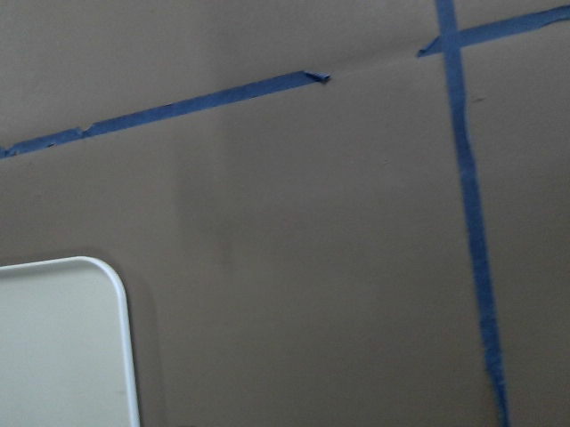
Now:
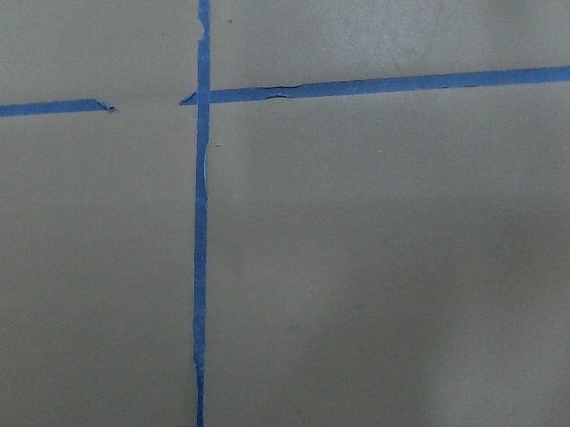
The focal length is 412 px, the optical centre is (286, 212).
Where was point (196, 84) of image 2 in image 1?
[438, 26]
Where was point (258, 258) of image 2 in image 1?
[564, 236]
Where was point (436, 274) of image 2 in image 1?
out of view
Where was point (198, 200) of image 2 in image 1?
[463, 173]
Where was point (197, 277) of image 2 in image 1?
[477, 269]
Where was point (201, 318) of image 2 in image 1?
[491, 320]
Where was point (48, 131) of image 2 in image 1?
[248, 119]
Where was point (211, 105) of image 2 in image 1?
[463, 49]
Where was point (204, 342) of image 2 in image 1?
[500, 350]
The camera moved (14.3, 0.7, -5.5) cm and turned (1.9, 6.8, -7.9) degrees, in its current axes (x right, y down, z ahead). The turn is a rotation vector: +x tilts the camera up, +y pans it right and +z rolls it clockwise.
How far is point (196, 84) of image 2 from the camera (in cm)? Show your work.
In image 1: (438, 26)
Lens distortion: small
With the camera's turn undone = (438, 26) rotated by (-1.9, -6.8, 7.9) degrees = (405, 67)
Disparity in x = 405 − 196 = 209 px
Pixels from centre = 405 − 286 = 119 px
Depth = (focal length × move right − pixels from centre × move ahead) ÷ disparity = (412 × 14.3 − 119 × (-5.5)) ÷ 209 = (5891.6 − (-654.5)) ÷ 209 = 6546.1 ÷ 209 = 31.3 cm
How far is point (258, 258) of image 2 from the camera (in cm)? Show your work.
In image 1: (564, 236)
Lens distortion: small
With the camera's turn undone = (564, 236) rotated by (-1.9, -6.8, 7.9) degrees = (493, 280)
Disparity in x = 493 − 258 = 235 px
Pixels from centre = 493 − 286 = 207 px
Depth = (focal length × move right − pixels from centre × move ahead) ÷ disparity = (412 × 14.3 − 207 × (-5.5)) ÷ 235 = (5891.6 − (-1138.5)) ÷ 235 = 7030.1 ÷ 235 = 29.9 cm
